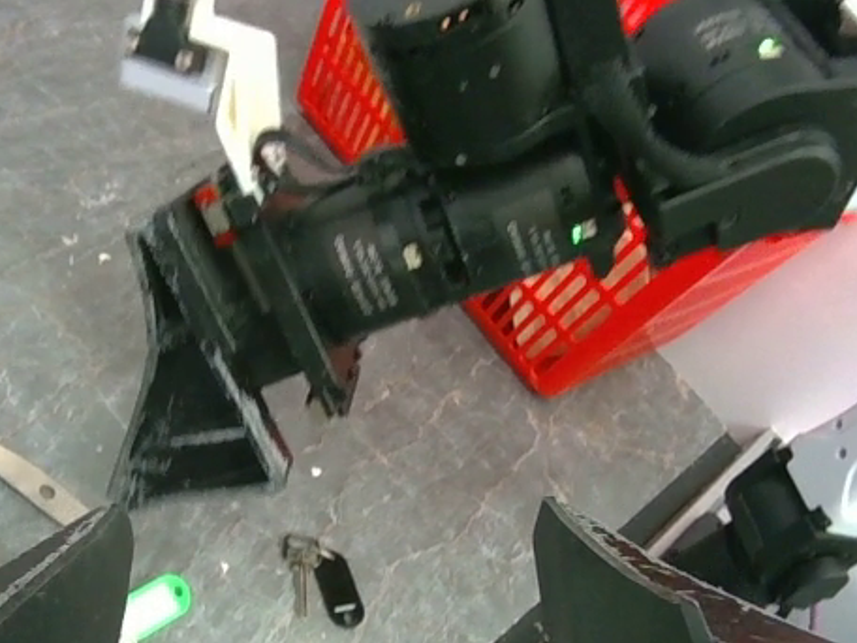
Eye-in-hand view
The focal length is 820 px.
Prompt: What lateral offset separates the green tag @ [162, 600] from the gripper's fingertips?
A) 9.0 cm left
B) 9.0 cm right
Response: A

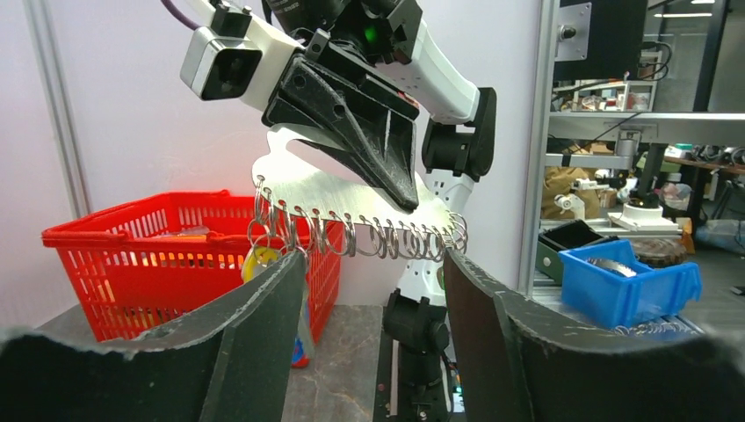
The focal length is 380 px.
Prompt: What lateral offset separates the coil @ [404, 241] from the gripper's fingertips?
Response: 1.8 cm right

